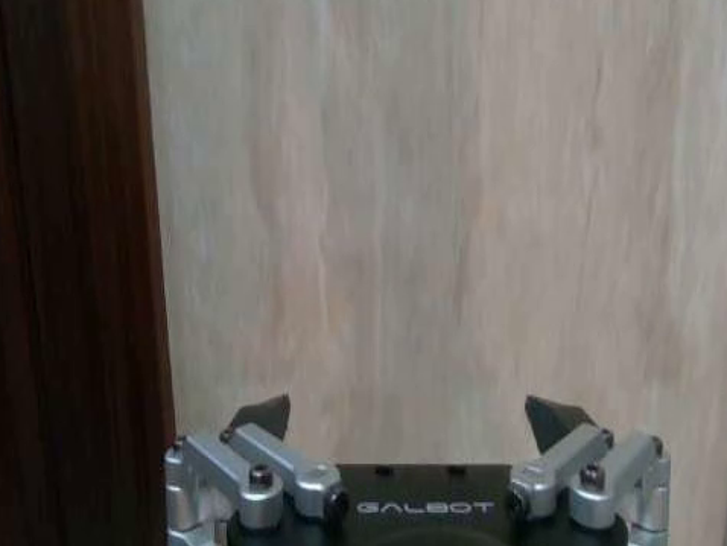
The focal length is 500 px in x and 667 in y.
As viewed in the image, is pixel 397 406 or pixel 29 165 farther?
pixel 29 165

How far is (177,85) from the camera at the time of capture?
0.386 m

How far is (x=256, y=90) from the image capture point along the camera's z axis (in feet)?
1.258

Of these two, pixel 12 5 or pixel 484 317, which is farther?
pixel 12 5

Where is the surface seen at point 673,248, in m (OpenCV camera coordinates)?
(0.253, -0.015, 0.389)

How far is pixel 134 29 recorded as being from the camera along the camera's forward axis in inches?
14.35

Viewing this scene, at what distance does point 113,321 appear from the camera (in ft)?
1.302

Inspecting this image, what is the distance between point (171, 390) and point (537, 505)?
14.53 inches

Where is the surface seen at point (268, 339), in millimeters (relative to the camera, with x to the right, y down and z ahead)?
(-79, 42, 419)

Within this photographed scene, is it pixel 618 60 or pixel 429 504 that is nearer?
pixel 429 504

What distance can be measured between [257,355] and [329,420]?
0.074m

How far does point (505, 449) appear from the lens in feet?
1.399

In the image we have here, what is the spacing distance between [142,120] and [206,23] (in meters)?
0.074

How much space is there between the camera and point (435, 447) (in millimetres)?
429

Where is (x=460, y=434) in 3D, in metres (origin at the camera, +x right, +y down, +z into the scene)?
(0.084, 0.104, 0.426)

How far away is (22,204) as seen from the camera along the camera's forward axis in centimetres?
50.8

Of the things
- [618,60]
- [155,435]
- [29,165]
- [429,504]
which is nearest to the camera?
[429,504]

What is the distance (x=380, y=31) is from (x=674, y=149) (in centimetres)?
24.2

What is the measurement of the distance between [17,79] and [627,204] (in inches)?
22.26

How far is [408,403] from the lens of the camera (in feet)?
1.387

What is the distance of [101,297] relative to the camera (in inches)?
15.48

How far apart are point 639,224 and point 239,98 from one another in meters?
0.328

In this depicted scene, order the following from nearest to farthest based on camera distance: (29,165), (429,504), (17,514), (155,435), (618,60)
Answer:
1. (429,504)
2. (618,60)
3. (155,435)
4. (29,165)
5. (17,514)
